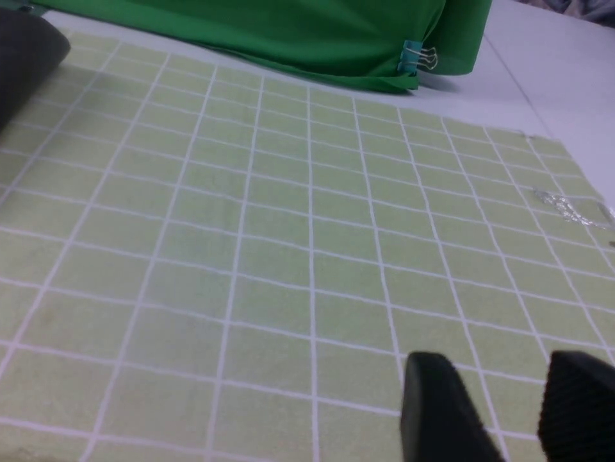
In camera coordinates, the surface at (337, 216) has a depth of 0.414 m.
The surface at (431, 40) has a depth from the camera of 0.650 m.
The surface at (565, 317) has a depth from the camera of 0.387 m.
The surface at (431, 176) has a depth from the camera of 0.503 m.
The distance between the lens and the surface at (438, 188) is 0.489 m.
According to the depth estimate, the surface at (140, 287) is 0.309 m from the camera.
